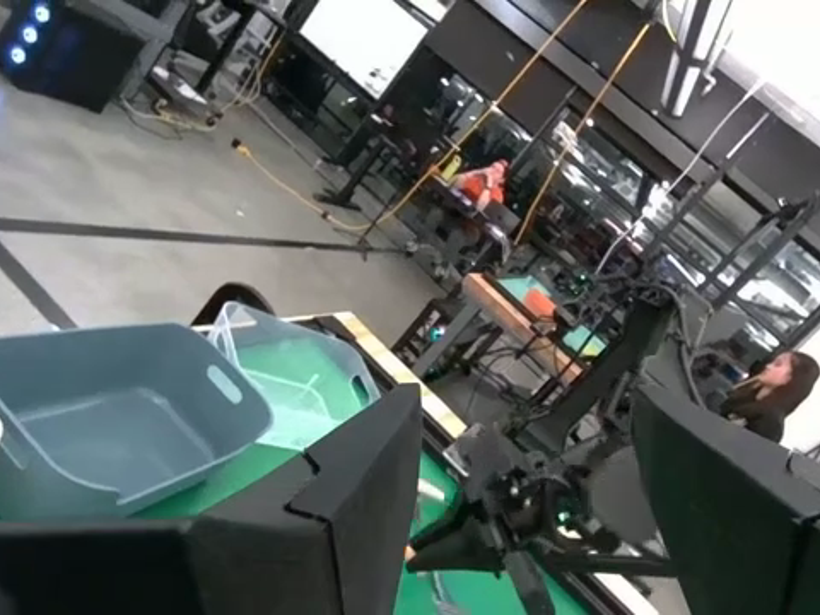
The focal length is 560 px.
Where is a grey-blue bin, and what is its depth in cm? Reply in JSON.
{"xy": [127, 409], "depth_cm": 50.8}
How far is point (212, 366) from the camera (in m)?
0.540
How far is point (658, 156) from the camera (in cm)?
469.1
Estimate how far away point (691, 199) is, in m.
4.638
